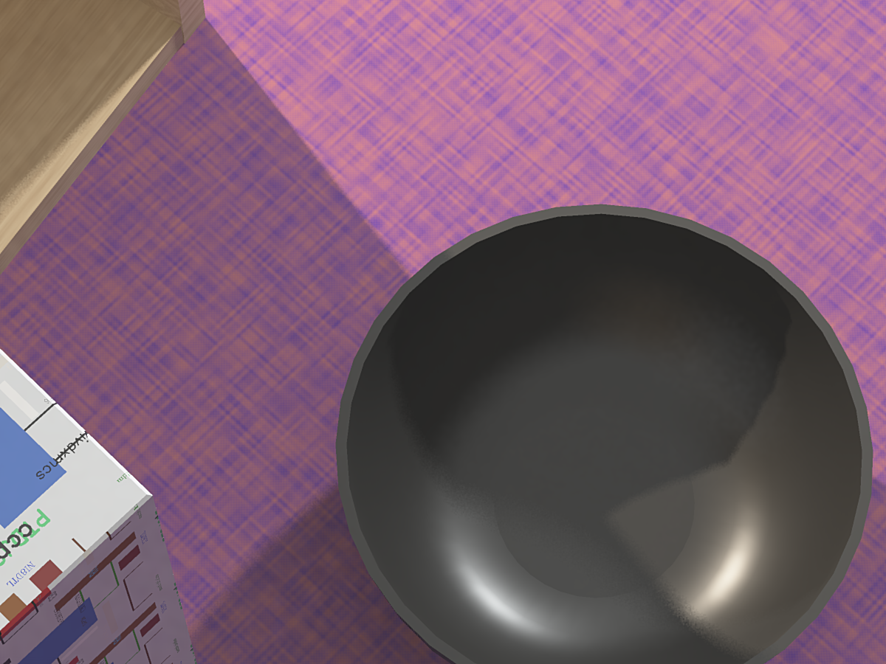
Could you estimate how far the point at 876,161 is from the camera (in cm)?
84.3

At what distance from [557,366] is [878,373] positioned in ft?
0.313

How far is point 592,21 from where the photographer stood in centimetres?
86.0

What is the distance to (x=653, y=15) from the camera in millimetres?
861

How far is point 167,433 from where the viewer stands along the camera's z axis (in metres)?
0.807

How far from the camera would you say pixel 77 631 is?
0.594 meters

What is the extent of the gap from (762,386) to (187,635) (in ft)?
0.688

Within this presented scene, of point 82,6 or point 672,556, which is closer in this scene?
point 672,556

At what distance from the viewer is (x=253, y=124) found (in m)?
0.846

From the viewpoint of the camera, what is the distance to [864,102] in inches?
33.49

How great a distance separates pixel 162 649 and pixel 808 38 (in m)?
0.319

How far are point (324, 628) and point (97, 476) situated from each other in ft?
0.741

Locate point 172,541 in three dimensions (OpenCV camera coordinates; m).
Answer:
(-0.077, 0.060, 0.795)

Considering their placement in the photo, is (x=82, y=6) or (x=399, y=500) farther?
(x=82, y=6)

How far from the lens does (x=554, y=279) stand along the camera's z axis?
0.800m

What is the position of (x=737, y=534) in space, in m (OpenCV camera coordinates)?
(0.084, 0.058, 0.791)

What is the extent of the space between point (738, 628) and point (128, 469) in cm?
18.1

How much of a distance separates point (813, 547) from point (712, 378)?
63 millimetres

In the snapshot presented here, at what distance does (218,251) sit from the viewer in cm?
82.9

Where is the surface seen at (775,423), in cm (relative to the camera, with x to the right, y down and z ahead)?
(9.5, 2.6, 79.3)

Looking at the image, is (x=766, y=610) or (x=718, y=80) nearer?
(x=766, y=610)
